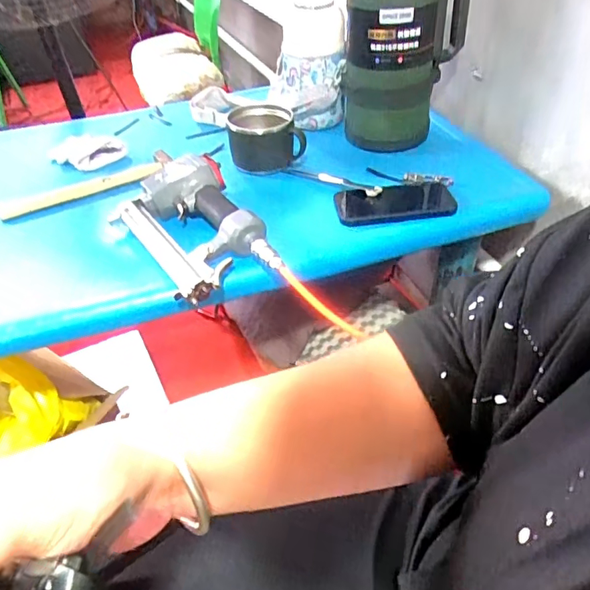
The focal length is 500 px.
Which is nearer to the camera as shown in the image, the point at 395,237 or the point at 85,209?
the point at 395,237

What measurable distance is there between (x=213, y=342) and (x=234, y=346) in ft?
0.177

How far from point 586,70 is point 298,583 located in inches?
33.64

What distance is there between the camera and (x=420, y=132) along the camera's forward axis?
86.4 cm

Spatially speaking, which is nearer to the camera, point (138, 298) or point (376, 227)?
point (138, 298)

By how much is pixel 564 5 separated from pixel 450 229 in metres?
0.326

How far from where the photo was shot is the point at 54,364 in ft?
3.162

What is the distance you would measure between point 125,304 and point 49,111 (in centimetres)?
230.5

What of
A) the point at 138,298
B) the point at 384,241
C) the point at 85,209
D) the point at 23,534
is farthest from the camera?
the point at 85,209

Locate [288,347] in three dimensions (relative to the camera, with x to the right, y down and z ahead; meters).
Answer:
(-0.013, 0.109, 1.046)

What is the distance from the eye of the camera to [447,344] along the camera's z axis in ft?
0.983

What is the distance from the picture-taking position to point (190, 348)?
125.2 centimetres

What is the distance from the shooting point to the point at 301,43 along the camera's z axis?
36.58 inches

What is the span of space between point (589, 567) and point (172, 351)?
3.772 ft

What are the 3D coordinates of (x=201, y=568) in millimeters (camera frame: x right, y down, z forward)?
(-64, 188, 345)

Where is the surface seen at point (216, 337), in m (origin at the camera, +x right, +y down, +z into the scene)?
(-0.197, 0.106, 1.259)

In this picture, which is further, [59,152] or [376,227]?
[59,152]

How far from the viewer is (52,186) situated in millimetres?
798

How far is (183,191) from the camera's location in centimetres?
72.0

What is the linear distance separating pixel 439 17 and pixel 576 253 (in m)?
0.695

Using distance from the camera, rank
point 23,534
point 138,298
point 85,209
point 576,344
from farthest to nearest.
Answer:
point 85,209, point 138,298, point 576,344, point 23,534

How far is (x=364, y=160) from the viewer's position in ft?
2.898

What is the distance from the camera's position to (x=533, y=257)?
0.816ft
